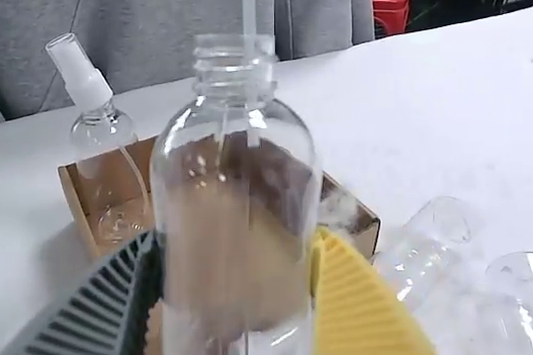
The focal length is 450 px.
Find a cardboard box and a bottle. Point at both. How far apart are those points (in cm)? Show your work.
Cardboard box: pixel (121, 190), depth ≈ 34.6 cm
Bottle: pixel (101, 129), depth ≈ 30.4 cm
Offset in the image plane ≈ 4.5 cm
Depth offset = 34.6 − 30.4 = 4.2 cm
Distance = √(offset in the image plane² + depth offset²) = √(4.5² + 4.2²) = 6.2 cm
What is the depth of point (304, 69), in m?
0.550
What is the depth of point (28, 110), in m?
0.539
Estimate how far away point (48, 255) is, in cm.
34.1
